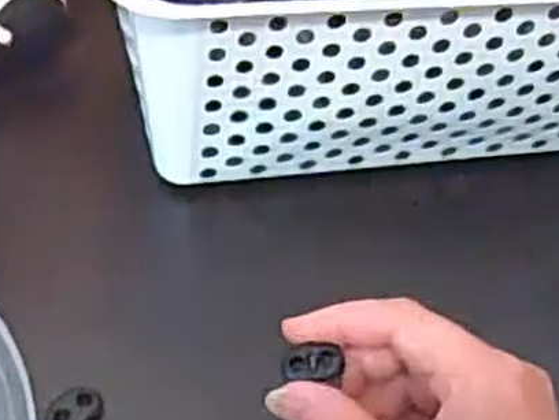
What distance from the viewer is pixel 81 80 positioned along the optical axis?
0.505 m

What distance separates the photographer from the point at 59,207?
0.516 meters

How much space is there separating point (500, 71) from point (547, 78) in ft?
0.080

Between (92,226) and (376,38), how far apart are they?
203 millimetres

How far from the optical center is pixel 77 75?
0.504 meters

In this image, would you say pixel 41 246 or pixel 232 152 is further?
pixel 41 246

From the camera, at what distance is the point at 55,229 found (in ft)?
1.697

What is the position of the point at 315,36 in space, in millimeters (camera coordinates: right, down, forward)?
(14, -68, 385)

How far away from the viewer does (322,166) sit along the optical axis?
45.2cm

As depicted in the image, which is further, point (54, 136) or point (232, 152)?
point (54, 136)

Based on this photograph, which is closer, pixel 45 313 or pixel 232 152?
pixel 232 152

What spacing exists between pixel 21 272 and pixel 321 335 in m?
0.225

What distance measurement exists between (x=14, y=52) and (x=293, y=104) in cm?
16.4

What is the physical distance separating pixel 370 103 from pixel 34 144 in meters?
0.187

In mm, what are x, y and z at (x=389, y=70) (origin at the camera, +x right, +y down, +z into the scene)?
(46, -58, 406)

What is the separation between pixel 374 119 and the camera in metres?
0.430

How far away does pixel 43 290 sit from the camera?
1.705ft

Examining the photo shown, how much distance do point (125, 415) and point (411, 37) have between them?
25.7 centimetres

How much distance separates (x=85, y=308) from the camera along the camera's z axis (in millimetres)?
524

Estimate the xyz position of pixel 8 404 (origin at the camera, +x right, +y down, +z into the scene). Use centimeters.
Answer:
(-9.6, 6.9, 35.9)

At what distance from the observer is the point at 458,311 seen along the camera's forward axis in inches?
19.68
